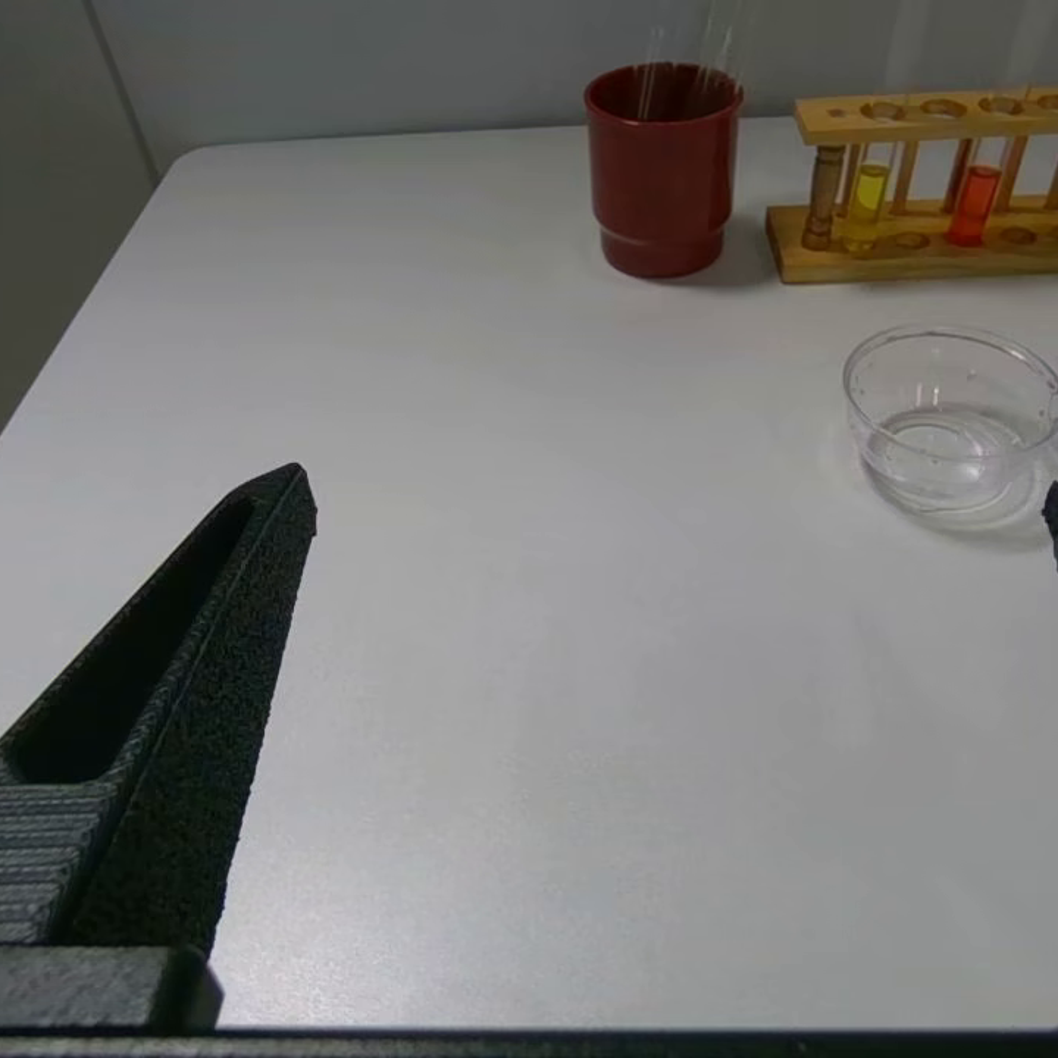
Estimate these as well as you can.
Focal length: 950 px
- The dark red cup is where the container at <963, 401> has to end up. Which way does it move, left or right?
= left
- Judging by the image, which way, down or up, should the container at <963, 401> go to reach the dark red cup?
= up
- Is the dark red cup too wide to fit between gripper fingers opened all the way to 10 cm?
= no
